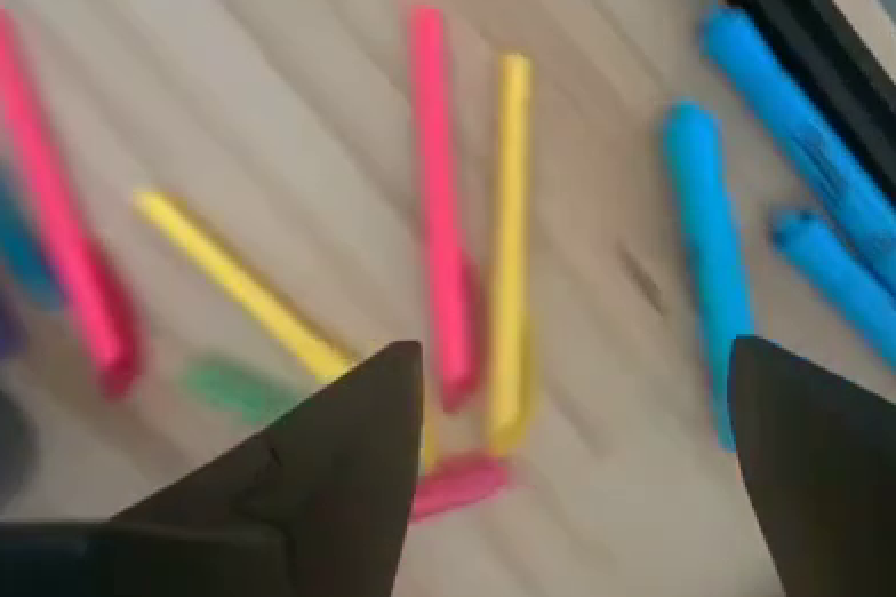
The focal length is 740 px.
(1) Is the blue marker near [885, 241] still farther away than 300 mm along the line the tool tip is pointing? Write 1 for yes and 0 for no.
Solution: 0
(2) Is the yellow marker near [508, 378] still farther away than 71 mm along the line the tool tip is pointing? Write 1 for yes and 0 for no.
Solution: 1
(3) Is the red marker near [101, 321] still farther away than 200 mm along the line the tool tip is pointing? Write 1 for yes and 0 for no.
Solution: 0
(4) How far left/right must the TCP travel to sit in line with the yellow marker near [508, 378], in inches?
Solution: Looks like 0.5 in to the left.
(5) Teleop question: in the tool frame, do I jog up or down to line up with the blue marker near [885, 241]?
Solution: For pointing at the blue marker near [885, 241], the required vertical shift in gripper coordinates is down.
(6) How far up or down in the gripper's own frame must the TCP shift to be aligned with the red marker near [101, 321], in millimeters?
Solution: In the gripper frame, the vertical correction needed to align with the red marker near [101, 321] is 57 mm down.
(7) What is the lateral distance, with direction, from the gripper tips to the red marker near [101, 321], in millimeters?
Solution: Roughly 150 mm to the left for the red marker near [101, 321].
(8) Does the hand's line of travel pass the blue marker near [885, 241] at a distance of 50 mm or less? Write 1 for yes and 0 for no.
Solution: 0
